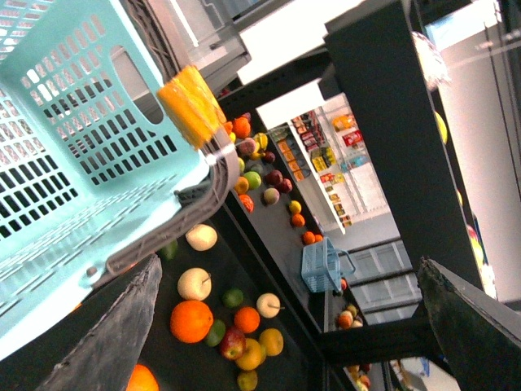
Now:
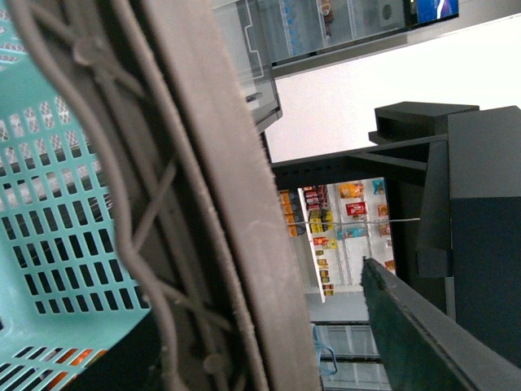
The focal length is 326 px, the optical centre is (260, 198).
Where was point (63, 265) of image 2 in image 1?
[100, 148]
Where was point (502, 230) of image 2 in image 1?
[356, 45]
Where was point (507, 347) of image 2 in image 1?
[388, 127]
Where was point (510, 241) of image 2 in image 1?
[363, 52]
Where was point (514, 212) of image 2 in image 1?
[358, 31]
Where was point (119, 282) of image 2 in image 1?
[136, 149]
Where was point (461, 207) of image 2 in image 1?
[330, 40]
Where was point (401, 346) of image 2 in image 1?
on the gripper
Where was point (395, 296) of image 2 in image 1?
on the gripper
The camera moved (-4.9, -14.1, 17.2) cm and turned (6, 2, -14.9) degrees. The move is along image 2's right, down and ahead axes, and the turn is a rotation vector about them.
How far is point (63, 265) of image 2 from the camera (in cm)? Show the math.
In image 1: (100, 148)
Lens distortion: small
With the camera's turn undone = (100, 148) rotated by (-6, -2, 14.9) degrees = (103, 141)
Shift in y = 141 - 265 = -124 px
Pixels from centre = 141 - 198 = -57 px
Depth = (focal length × move down - pixels from centre × move ahead) / shift = (326 × (-14.1) - (-57) × 17.2) / (-124) = (-4596.6 - (-980.4)) / (-124) = -3616.2 / (-124) = 29.2 cm
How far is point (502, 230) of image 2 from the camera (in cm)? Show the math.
In image 1: (356, 45)
Lens distortion: small
With the camera's turn undone = (356, 45) rotated by (-6, -2, 14.9) degrees = (370, 112)
Shift in x = 370 - 502 = -132 px
Pixels from centre = 370 - 260 = 110 px
Depth = (focal length × move right - pixels from centre × move ahead) / shift = (326 × (-4.9) - 110 × 17.2) / (-132) = (-1597.4 - 1892) / (-132) = -3489.4 / (-132) = 26.4 cm
